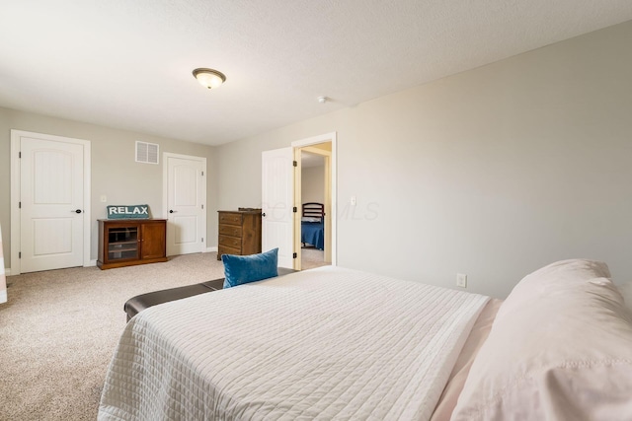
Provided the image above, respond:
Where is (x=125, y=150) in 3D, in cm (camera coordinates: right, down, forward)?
(-342, -109, 474)

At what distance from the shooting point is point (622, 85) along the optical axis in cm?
190

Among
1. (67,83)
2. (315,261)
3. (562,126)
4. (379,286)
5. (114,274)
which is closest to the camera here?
(379,286)

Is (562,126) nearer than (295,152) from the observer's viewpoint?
Yes

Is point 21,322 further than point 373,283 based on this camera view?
Yes

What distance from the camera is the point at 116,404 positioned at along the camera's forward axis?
1223 millimetres

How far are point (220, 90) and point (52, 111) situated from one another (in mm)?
2824

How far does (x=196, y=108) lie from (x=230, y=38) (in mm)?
1819

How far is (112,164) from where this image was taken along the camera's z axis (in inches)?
181

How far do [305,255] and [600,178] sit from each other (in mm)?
4396

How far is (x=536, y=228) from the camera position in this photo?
7.30 ft

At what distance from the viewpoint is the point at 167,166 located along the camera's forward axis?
5242 mm

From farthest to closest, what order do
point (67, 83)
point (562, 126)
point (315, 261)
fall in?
point (315, 261) → point (67, 83) → point (562, 126)

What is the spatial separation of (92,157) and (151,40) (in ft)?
11.1

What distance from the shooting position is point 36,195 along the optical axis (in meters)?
3.96

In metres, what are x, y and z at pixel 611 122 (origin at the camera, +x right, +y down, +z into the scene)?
(2.18, -0.65, 1.94)

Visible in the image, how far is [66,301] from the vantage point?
2873 mm

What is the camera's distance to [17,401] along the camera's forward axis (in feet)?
4.84

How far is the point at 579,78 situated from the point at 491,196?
1071mm

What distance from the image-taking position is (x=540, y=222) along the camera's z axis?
86.9 inches

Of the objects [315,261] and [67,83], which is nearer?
[67,83]

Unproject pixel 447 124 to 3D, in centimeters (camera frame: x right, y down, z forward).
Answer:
(134, -87, 268)

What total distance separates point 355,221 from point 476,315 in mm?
2273
